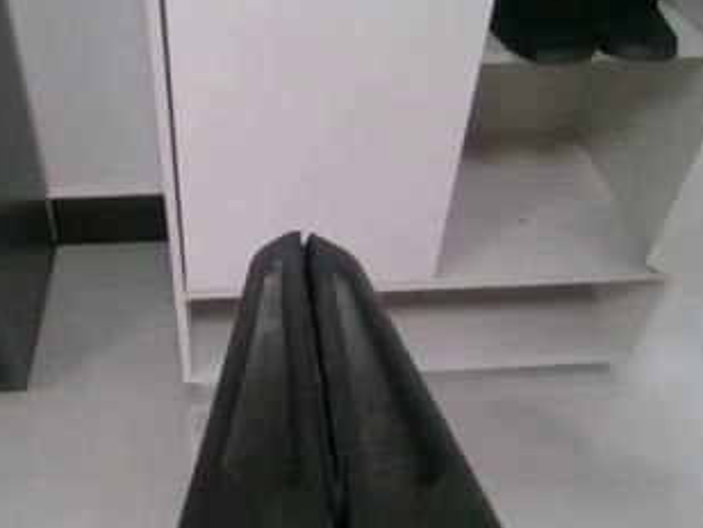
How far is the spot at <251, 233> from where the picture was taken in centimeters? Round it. 70
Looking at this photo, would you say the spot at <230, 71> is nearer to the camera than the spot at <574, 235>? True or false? true
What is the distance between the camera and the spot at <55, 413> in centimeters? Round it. 79
